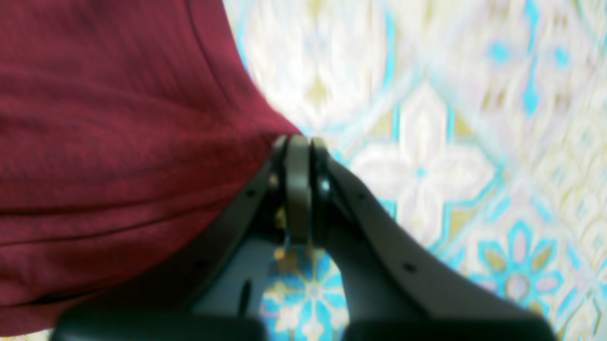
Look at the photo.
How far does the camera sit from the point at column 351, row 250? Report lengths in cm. Around 7.8 cm
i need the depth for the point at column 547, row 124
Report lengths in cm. Around 14.9 cm
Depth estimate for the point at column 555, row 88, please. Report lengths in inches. Around 5.8 in
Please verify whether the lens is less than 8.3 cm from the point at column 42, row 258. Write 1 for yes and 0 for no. 0
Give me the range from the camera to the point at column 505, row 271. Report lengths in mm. Around 153 mm
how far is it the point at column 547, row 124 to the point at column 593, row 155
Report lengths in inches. Around 1.4 in
